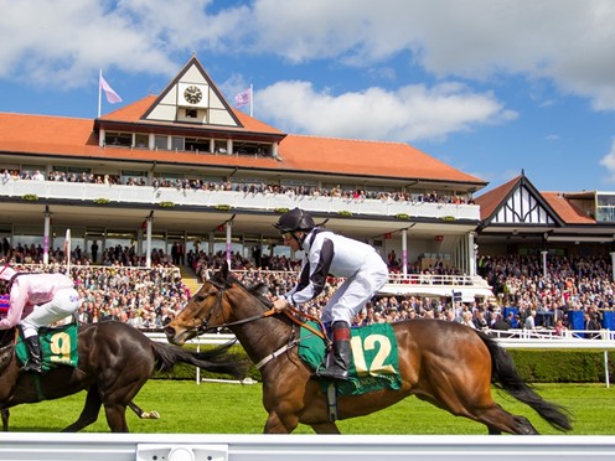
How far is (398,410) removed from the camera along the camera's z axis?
10301mm

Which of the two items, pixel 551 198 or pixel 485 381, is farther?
pixel 551 198

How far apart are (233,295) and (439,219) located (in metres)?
28.2

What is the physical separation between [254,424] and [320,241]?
398 centimetres

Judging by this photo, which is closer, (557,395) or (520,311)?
(557,395)

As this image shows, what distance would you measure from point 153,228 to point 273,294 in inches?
407

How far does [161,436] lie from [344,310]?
8.93ft

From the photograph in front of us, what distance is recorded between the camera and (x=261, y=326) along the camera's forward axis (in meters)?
5.17

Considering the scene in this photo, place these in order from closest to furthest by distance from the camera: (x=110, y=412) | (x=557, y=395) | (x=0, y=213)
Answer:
(x=110, y=412) < (x=557, y=395) < (x=0, y=213)

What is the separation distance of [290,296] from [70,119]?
3270 cm

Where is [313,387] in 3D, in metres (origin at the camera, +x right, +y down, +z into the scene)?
(0.04, 1.09, 4.86)

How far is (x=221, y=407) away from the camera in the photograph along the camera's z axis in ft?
32.7

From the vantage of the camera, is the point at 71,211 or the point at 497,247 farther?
the point at 497,247

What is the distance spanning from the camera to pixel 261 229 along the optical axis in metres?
32.9

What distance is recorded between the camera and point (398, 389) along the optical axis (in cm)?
501

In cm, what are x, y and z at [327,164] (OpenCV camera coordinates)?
(101, -333, 3524)

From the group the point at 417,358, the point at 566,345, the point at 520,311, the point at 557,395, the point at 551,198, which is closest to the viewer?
the point at 417,358

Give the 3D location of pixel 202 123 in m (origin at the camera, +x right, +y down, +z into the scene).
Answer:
(-5.15, -5.27, 34.00)

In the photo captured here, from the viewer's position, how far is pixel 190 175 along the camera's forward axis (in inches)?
1284

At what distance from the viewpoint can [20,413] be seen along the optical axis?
29.4 ft

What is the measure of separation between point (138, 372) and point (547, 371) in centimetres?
1158

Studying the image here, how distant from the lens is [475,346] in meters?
5.23

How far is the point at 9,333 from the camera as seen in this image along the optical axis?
6.52 metres
